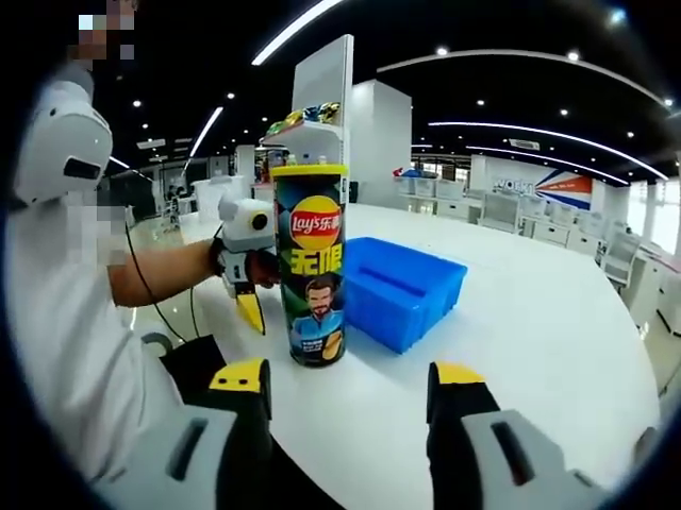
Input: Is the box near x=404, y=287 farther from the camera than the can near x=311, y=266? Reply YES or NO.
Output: YES
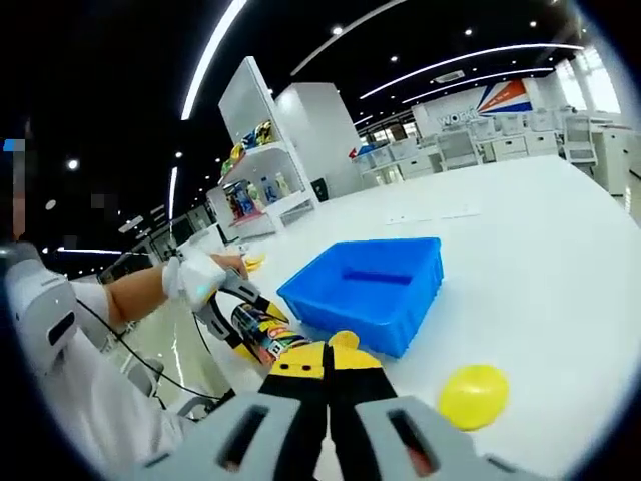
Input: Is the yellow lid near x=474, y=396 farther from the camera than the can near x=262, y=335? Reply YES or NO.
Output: NO
